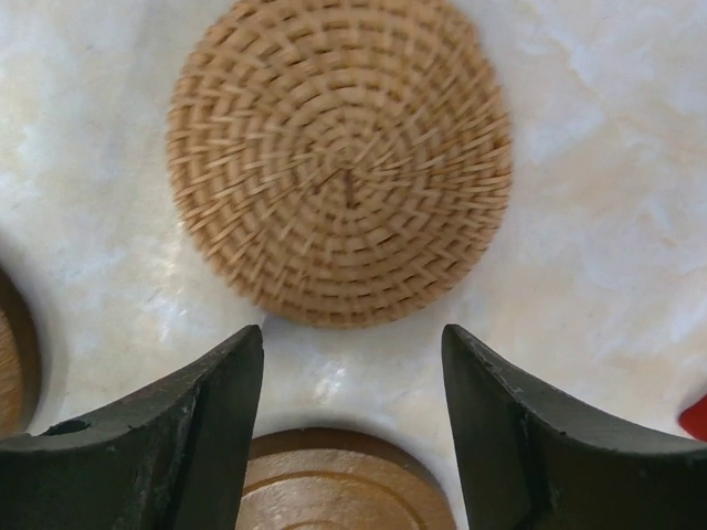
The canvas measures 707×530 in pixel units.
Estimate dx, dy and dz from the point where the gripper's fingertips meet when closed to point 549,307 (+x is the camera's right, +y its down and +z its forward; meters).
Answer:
(0.066, -0.007, 0.009)

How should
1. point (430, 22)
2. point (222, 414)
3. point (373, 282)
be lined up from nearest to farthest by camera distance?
point (222, 414)
point (430, 22)
point (373, 282)

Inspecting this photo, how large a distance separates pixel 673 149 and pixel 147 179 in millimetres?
159

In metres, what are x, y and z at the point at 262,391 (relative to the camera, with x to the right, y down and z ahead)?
(-0.031, 0.042, 0.161)

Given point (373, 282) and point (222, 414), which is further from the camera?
point (373, 282)

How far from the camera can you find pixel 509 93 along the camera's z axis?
0.448ft

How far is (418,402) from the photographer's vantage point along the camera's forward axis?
16.6 centimetres

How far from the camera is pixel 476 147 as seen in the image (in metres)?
0.137

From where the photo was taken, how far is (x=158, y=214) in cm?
14.1

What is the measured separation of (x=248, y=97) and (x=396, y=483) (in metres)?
0.133

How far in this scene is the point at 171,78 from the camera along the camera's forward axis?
13.0 centimetres

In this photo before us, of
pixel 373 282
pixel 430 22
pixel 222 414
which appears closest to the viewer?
pixel 222 414

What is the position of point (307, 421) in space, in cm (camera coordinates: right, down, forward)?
(-1.6, 5.4, 16.6)

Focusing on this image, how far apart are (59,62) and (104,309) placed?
2.78 inches

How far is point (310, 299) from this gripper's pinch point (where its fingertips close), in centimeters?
1.7

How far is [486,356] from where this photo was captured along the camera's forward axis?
0.113 m

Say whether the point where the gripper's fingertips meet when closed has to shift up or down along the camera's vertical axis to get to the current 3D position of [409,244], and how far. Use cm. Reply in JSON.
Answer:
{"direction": "up", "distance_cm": 2.8}

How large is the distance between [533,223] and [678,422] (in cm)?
10.2

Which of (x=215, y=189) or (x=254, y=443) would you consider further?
(x=254, y=443)

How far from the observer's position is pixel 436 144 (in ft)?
0.446

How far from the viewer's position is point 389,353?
0.159 m

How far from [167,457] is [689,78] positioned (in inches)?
6.58

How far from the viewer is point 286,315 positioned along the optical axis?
0.486ft

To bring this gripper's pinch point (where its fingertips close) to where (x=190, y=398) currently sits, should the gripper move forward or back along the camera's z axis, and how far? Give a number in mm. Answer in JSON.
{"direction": "back", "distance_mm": 62}

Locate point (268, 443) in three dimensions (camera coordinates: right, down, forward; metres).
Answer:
(-0.029, 0.061, 0.163)

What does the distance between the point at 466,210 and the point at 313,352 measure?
0.220 ft

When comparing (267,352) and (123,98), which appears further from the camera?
(267,352)
